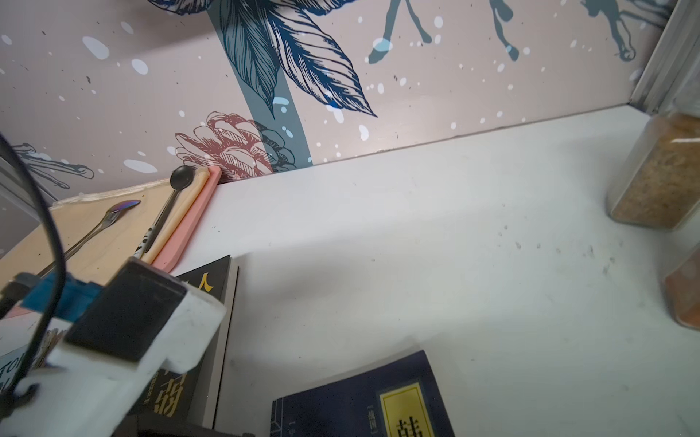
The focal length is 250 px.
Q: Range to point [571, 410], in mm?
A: 153 millimeters
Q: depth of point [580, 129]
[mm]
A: 321 millimeters
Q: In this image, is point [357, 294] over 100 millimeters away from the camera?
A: Yes
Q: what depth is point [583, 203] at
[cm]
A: 22.2 centimeters
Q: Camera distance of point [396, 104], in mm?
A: 383 millimeters
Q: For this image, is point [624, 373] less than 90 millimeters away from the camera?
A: No
